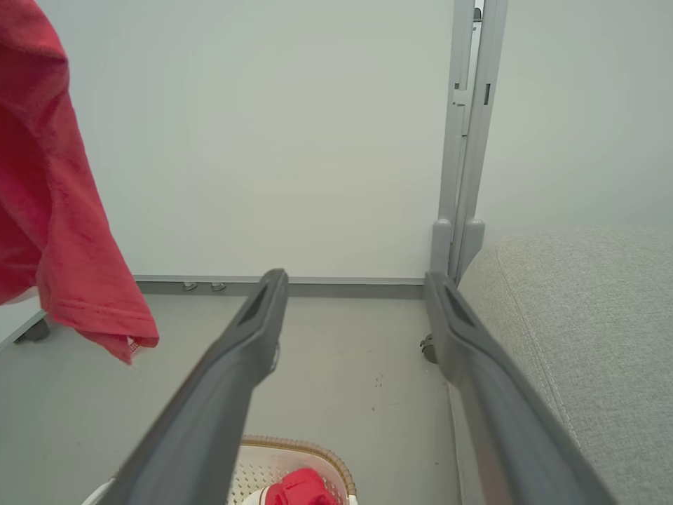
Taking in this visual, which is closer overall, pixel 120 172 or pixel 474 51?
pixel 474 51

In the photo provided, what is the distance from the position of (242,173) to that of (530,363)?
2.111 feet

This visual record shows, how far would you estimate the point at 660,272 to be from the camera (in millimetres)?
333

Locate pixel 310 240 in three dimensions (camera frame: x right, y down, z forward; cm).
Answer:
(-6.1, -2.9, 81.2)

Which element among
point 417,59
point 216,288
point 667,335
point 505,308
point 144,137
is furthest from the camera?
point 216,288

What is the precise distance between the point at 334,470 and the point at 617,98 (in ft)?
2.452

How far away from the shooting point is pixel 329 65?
62.1cm

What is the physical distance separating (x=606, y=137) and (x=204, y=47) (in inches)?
29.94

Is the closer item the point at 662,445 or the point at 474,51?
the point at 662,445

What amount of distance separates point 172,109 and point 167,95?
1.06 inches

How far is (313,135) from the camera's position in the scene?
688mm

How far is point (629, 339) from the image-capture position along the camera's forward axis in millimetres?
275

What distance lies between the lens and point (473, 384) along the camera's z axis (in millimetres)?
73

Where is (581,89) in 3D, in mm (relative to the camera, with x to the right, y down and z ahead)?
(430, -286, 583)

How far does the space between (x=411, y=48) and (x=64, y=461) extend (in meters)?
0.943

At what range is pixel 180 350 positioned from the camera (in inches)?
31.26

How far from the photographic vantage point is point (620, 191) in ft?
2.168

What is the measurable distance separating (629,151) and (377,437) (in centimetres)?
69.9

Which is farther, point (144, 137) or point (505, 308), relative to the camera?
point (144, 137)

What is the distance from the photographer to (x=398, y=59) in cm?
60.3

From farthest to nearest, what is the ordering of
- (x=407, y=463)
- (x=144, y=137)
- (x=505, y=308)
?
(x=144, y=137)
(x=407, y=463)
(x=505, y=308)

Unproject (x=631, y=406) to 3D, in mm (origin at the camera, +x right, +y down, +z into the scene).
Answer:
(208, 109, 233)

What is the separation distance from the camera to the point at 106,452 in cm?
60.1
